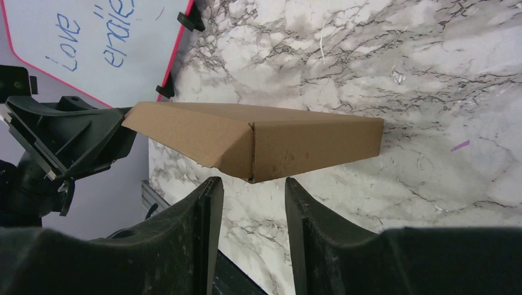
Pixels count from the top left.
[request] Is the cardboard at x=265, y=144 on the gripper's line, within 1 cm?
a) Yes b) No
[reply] b
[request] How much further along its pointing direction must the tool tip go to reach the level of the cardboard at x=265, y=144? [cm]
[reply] 0.7 cm
